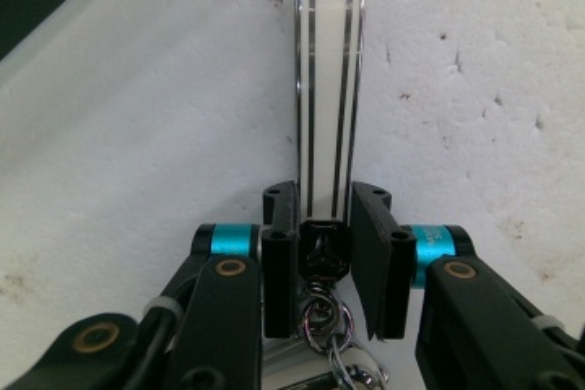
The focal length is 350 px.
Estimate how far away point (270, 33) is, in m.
0.106
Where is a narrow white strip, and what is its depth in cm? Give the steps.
Position in the image: (327, 104)
Edge pixels: (298, 111), (356, 111)
Size in pixels = 356 − 298 = 58 px
Actual size ≈ 1.6 cm
Distance = focal length × actual size ÷ size in pixels = 350 × 1.6 ÷ 58 = 9.7 cm
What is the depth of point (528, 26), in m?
0.103
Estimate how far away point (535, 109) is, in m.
0.104
